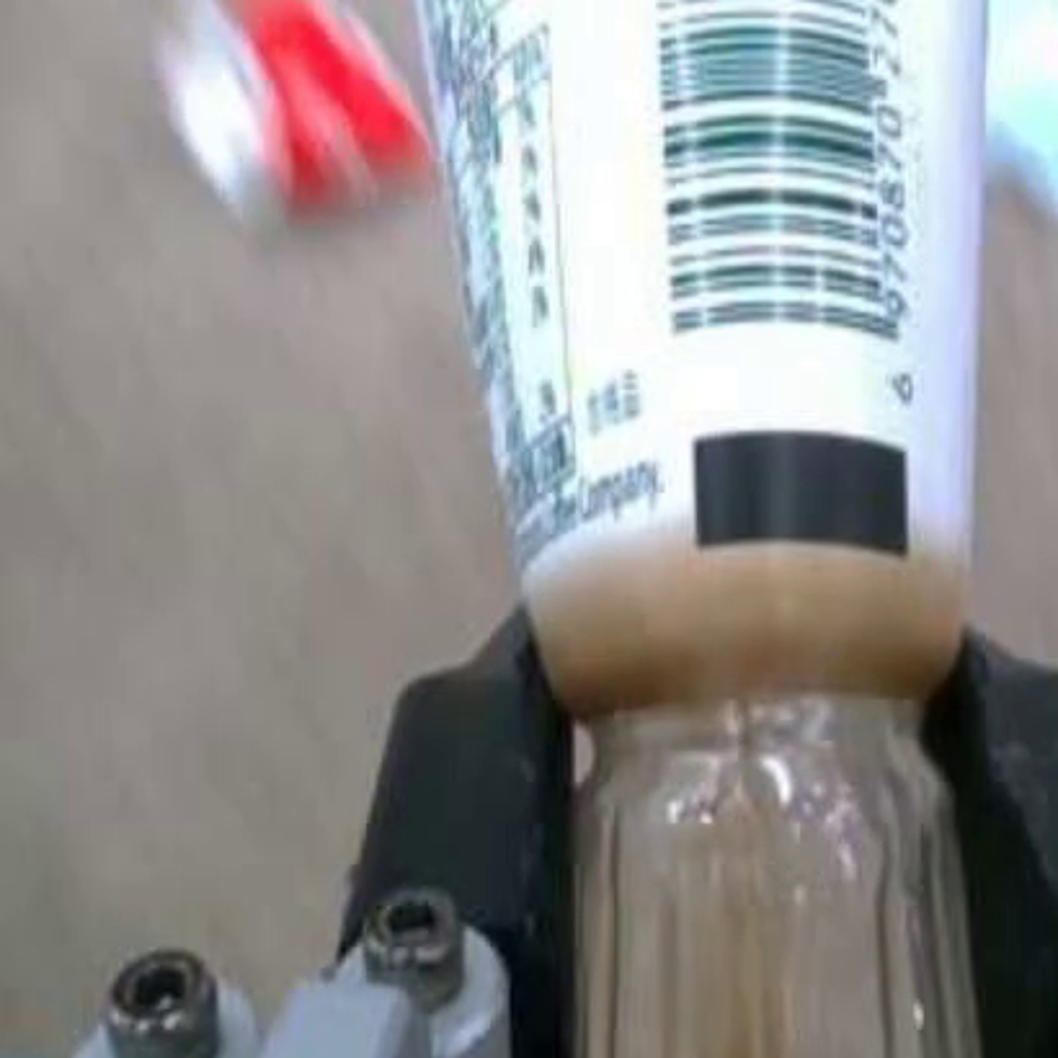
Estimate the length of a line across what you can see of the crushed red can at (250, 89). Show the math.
Physical size ≈ 13.3 cm
Edges: (171, 116), (381, 46)
Size in the image = √((381 − 171)² + (116 − 46)²) = 221 px
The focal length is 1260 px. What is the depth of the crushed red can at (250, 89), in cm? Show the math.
Distance from the camera = focal length × physical size / size in the image = 1260 × 13.3 / 221 = 75.8 cm
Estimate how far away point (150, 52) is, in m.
0.801
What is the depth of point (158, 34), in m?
0.808
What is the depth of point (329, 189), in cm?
69.0
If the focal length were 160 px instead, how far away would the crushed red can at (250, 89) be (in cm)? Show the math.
Distance from the camera = focal length × physical size / size in the image = 160 × 13.3 / 221 = 9.6 cm
